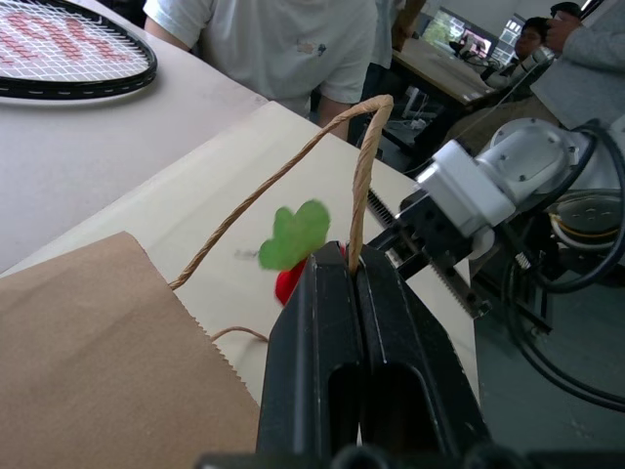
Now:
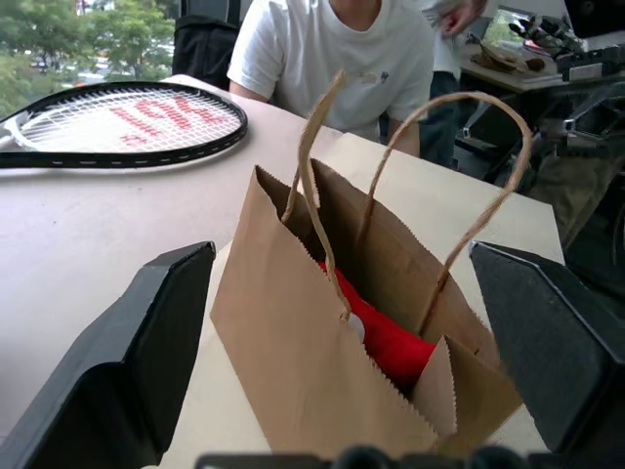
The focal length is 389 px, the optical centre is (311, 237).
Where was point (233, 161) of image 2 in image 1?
[131, 110]
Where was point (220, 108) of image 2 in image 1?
[125, 45]
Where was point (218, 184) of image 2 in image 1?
[105, 133]
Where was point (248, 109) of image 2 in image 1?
[161, 53]
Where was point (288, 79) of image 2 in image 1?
[216, 29]
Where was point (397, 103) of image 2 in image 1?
[332, 80]
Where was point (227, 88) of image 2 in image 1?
[141, 24]
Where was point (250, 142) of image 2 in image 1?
[157, 91]
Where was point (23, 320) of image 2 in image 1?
out of view
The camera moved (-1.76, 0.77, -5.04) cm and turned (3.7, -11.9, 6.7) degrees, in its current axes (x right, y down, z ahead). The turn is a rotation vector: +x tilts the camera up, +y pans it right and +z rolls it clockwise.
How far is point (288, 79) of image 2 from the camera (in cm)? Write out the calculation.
In image 1: (216, 29)
Lens distortion: small
Corrected for the turn = (216, 29) rotated by (-3.7, 11.9, -6.7) degrees = (280, 73)
Shift in x = 280 − 288 = -8 px, too small to triangulate
Estimated depth ≈ 89.3 cm
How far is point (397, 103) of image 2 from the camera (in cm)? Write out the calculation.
In image 1: (332, 80)
Lens distortion: small
Corrected for the turn = (332, 80) rotated by (-3.7, 11.9, -6.7) degrees = (396, 98)
Shift in y = 98 − 103 = -5 px, too small to triangulate
Estimated depth ≈ 97.6 cm
